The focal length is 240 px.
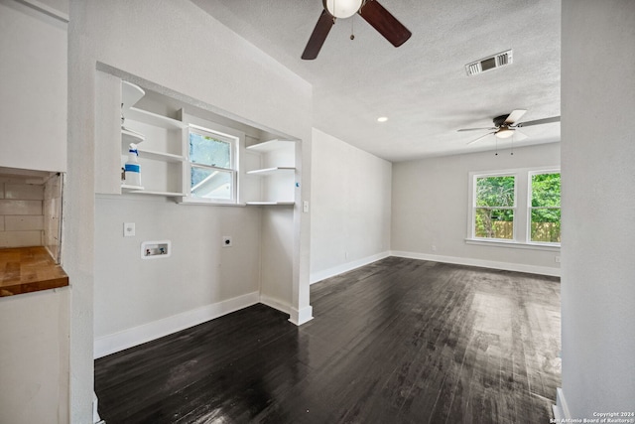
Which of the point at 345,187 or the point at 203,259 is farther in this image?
the point at 345,187

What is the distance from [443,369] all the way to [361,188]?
3.99m

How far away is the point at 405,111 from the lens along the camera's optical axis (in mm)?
3301

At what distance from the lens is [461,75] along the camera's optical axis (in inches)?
95.3

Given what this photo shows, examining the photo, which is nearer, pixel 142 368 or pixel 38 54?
pixel 38 54

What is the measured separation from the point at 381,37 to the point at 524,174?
5013 mm

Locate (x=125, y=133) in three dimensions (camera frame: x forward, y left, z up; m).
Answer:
(1.70, 1.38, 0.56)

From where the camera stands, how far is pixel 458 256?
573 cm

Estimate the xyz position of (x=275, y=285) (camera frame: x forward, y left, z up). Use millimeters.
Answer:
(3000, 535, -931)

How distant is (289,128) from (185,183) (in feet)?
3.86

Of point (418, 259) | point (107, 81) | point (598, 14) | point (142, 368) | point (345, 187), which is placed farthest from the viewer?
point (418, 259)

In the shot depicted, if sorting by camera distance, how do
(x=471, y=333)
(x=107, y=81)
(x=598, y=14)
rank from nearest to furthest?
1. (x=598, y=14)
2. (x=107, y=81)
3. (x=471, y=333)

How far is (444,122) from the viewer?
3680 mm

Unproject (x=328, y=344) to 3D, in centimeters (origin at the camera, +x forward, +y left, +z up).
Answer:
(223, -11, -124)

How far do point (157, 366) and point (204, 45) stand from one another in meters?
2.45

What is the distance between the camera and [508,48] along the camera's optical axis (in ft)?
6.55

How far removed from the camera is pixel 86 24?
1.22 metres

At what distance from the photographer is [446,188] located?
5.90 metres

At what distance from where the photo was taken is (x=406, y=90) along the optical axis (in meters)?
2.74

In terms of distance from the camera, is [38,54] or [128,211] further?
[128,211]

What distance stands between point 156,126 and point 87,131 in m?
1.14

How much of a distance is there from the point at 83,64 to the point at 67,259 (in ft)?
3.27

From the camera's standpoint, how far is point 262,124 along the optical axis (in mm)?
2148
